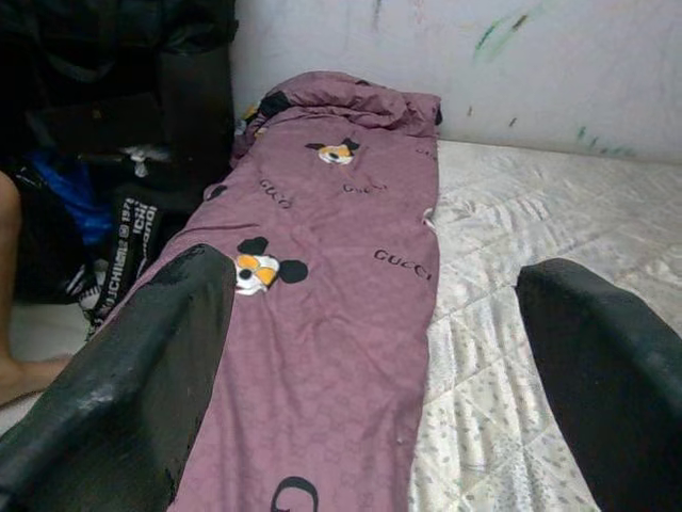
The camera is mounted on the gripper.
What's the distance from my viewpoint to pixel (x=533, y=198)? Answer: ~38.2 in
Checking: how far is pixel (x=457, y=20) from my camera right now? Answer: ~43.2 in
Of the two, pixel (x=323, y=175) and pixel (x=471, y=436), which is closest to the camera? Answer: Pixel (x=471, y=436)
how much farther is pixel (x=487, y=75) compared to pixel (x=416, y=457) Answer: ~27.2 in
7 in — is pixel (x=394, y=478) closer than that to the camera? Yes or no? Answer: No
Q: distance between pixel (x=487, y=75) and pixel (x=394, y=478)? Answer: ~42.0 in
I'm wondering how far pixel (x=471, y=436) is from pixel (x=457, y=20). Answer: ~39.8 in
